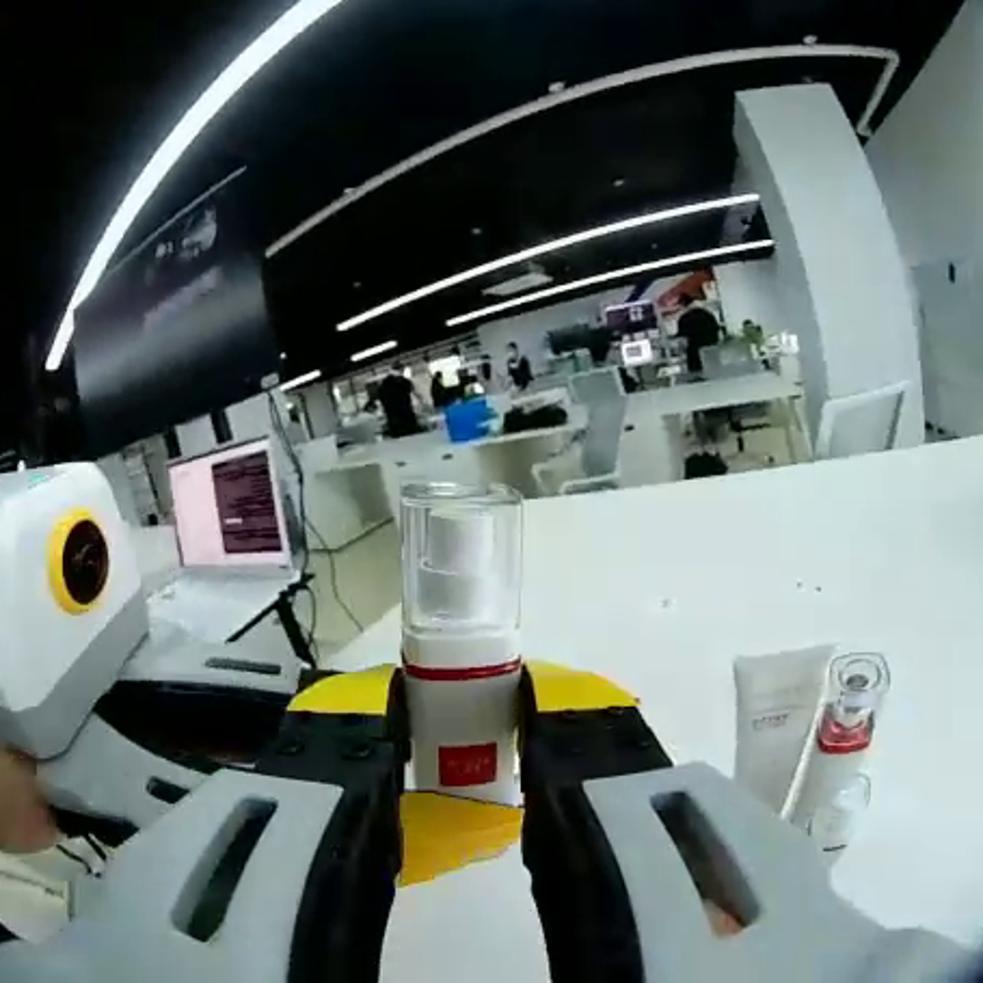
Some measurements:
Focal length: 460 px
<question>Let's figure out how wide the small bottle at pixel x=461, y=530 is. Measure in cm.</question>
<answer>Just about 2.7 centimetres.</answer>
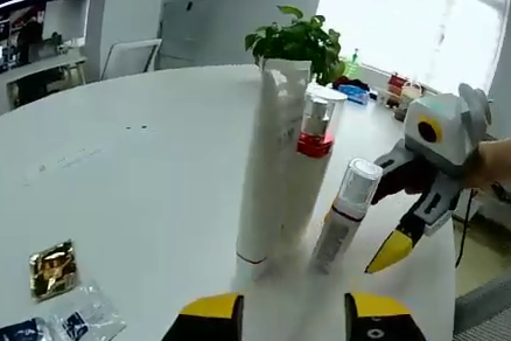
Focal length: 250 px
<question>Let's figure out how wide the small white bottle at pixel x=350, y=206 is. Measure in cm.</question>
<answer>Just about 2.6 centimetres.</answer>
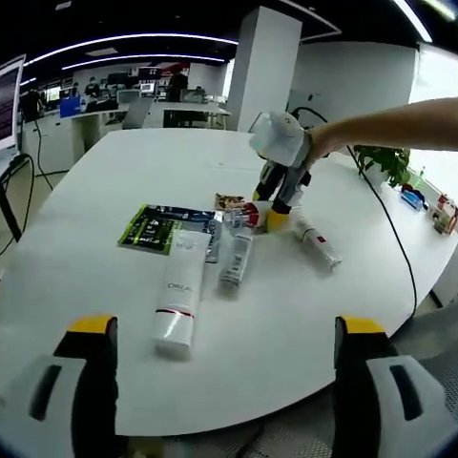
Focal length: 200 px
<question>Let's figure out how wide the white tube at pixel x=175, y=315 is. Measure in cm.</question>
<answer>Just about 4.2 centimetres.</answer>
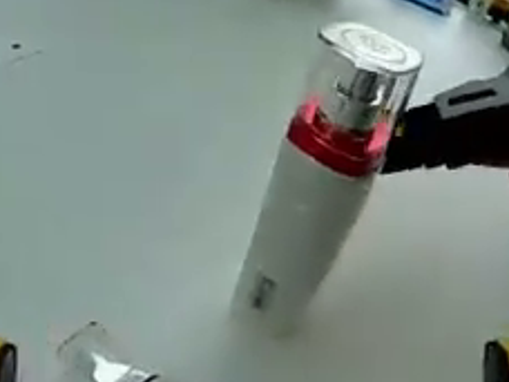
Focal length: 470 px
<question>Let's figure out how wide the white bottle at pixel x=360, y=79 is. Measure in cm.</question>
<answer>Just about 4.3 centimetres.</answer>
